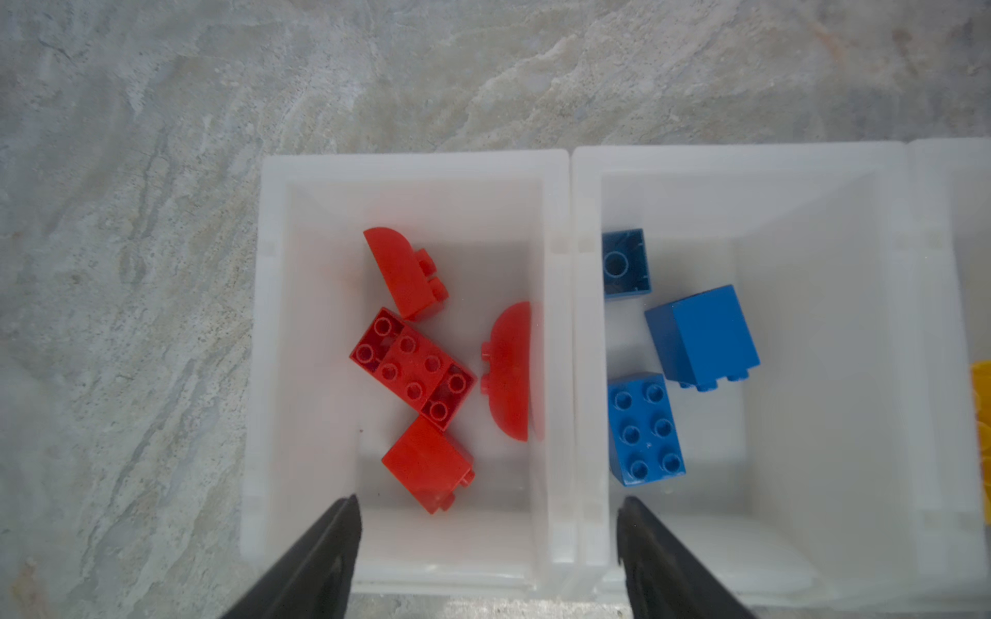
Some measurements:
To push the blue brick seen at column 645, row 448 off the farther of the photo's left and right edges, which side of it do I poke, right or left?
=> right
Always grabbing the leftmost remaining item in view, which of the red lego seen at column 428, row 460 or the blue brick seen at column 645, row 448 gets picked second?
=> the blue brick
